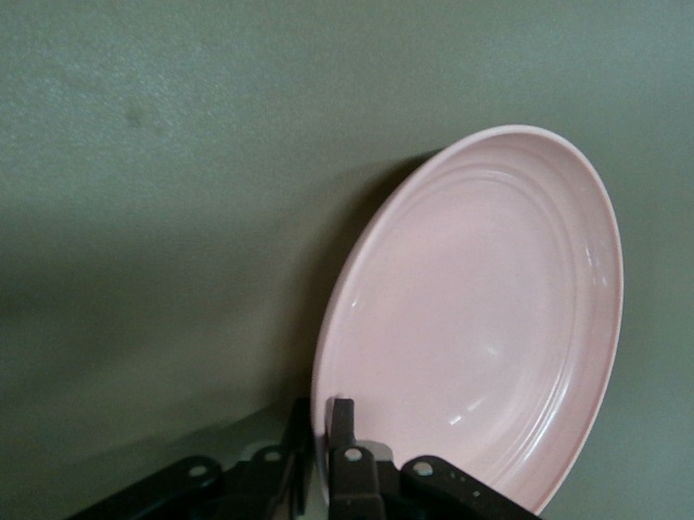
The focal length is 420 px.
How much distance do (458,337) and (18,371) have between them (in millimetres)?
161

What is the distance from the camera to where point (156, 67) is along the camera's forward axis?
120 millimetres

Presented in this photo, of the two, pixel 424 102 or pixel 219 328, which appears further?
pixel 424 102

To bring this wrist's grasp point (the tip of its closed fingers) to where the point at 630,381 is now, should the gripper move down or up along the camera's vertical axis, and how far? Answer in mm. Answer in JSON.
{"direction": "down", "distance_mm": 26}

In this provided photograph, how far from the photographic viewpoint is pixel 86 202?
0.12 m

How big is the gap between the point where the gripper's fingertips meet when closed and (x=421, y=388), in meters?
0.05

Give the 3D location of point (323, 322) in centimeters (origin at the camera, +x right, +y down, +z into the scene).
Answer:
(-0.9, 2.0, 14.8)

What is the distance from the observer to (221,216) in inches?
5.34

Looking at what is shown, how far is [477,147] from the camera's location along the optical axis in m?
0.17

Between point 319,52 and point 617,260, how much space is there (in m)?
0.19

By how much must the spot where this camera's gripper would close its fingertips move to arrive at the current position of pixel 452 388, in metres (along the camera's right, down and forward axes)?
(0.058, -0.004, 0.032)

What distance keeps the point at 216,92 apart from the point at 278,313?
2.98 inches

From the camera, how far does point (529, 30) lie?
0.20m

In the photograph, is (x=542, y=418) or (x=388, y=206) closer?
(x=388, y=206)

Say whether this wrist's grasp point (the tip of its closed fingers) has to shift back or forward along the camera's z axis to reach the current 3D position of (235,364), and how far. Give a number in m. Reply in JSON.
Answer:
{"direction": "back", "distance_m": 0.019}

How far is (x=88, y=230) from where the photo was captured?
11.7cm

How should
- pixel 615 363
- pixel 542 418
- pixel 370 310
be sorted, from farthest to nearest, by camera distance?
pixel 615 363, pixel 542 418, pixel 370 310

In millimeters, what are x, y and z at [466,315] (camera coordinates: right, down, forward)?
(54, 24, 194)

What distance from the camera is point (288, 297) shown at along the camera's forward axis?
0.15m

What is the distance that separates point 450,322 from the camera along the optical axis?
189 millimetres

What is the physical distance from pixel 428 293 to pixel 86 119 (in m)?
0.14

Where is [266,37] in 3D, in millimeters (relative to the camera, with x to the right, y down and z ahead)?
(-27, -74, 135)

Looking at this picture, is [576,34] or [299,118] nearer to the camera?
[299,118]

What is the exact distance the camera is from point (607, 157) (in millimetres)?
253

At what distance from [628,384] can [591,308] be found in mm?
128

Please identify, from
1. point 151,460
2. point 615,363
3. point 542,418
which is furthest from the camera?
point 615,363

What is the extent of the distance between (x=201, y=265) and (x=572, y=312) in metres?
0.20
